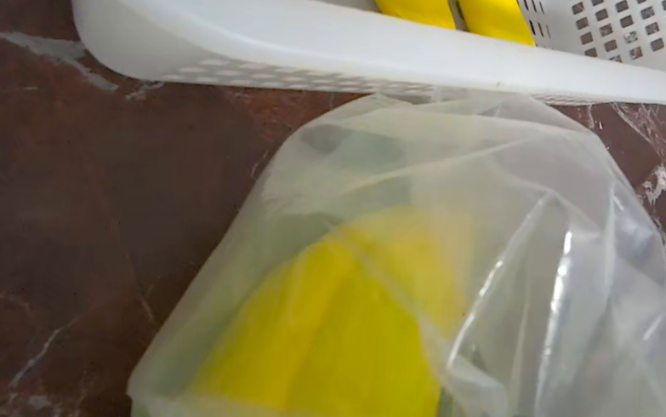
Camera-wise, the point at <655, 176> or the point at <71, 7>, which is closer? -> The point at <71, 7>.
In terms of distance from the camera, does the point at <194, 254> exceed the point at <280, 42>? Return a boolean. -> True
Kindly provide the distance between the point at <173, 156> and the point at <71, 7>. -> 0.048 m.
